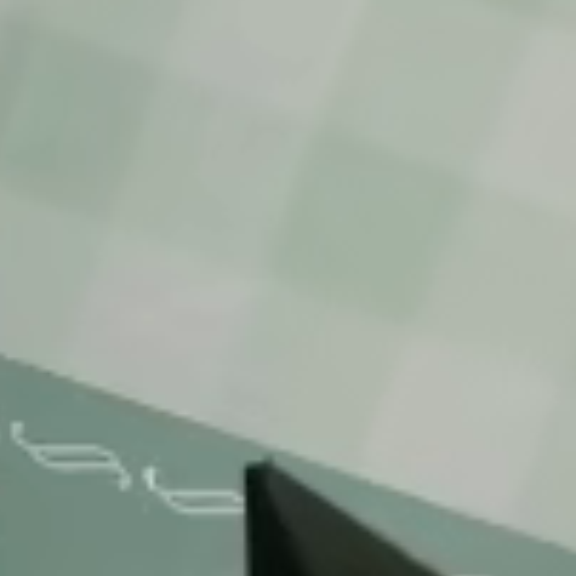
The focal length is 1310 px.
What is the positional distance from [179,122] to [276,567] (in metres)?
0.153

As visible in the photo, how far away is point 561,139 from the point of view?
321 millimetres

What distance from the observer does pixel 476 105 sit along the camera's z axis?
31.7 cm

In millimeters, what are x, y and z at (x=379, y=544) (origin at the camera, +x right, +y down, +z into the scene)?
(11, 32, 166)

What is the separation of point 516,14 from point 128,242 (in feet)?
0.345

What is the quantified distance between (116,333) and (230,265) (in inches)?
1.27

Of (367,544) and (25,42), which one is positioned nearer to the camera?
(367,544)

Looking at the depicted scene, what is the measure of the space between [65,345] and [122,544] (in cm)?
5.3

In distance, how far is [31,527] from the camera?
32.3 cm

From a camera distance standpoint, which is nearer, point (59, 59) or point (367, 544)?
point (367, 544)

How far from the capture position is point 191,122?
0.308 m

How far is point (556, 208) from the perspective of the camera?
0.324 metres

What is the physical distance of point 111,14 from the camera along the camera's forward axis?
301 mm

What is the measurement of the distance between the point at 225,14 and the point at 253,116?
0.025 metres

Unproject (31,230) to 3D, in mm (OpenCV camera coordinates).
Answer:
(-61, -14, 309)

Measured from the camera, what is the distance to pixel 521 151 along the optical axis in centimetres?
32.0

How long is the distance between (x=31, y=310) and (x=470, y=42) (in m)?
0.122

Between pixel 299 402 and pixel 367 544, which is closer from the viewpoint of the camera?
pixel 367 544

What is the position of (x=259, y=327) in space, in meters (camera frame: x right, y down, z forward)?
(-0.007, 0.010, 0.321)

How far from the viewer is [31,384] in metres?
0.316

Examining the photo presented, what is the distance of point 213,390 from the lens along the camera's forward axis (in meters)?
0.322
